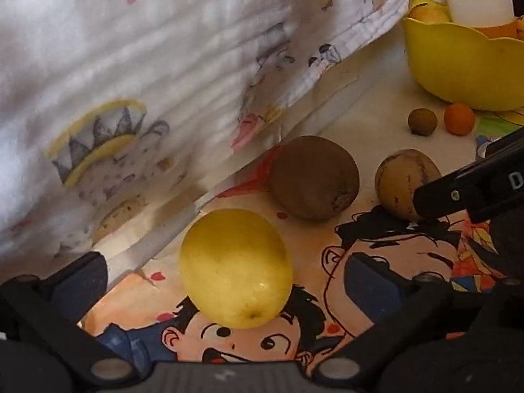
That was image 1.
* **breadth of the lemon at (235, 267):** 5 centimetres
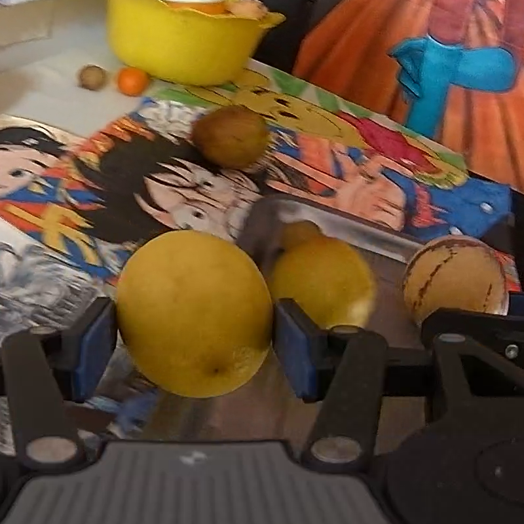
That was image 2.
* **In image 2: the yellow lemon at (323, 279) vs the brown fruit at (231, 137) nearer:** the yellow lemon
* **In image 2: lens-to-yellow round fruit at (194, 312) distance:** 14 centimetres
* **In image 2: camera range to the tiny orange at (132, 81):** 49 centimetres
